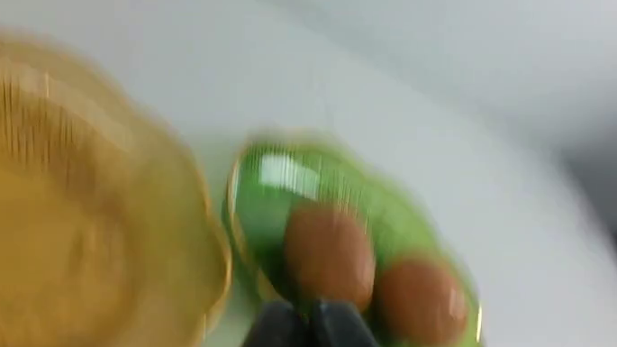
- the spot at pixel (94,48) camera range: 48.6 centimetres
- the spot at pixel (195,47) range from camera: 55.9 centimetres
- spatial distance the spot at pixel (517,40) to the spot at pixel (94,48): 55.5 centimetres
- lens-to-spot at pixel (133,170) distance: 43.3 centimetres
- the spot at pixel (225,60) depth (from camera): 57.7 centimetres
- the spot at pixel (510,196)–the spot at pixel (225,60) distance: 34.7 centimetres
